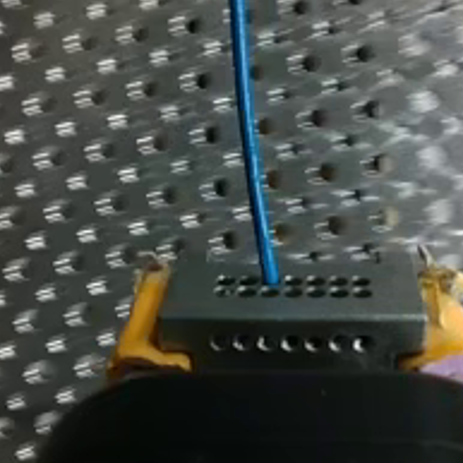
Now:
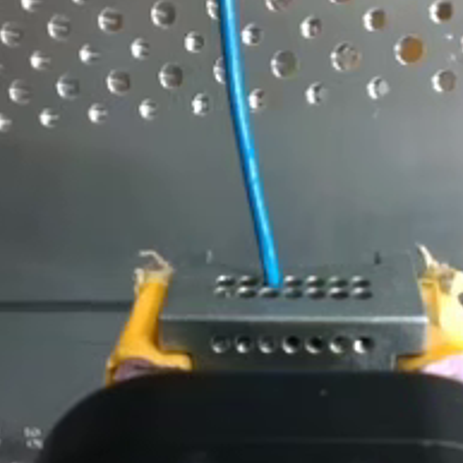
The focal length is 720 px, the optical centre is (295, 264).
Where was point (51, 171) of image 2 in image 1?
out of view
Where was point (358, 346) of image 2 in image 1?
moved
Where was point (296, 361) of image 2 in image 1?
moved
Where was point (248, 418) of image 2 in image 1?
on the gripper
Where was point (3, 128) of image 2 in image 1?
out of view
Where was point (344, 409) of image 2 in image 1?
on the gripper
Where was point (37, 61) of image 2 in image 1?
out of view
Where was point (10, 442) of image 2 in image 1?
out of view
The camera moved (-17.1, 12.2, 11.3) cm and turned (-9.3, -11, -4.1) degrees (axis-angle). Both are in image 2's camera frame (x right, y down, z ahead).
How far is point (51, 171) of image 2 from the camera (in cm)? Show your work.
Same point in image 1: out of view, so can't triangulate
Depth ~ 29.0 cm
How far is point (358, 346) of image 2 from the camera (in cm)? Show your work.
Same point in image 1: it moved, so can't triangulate
Depth ~ 11.6 cm
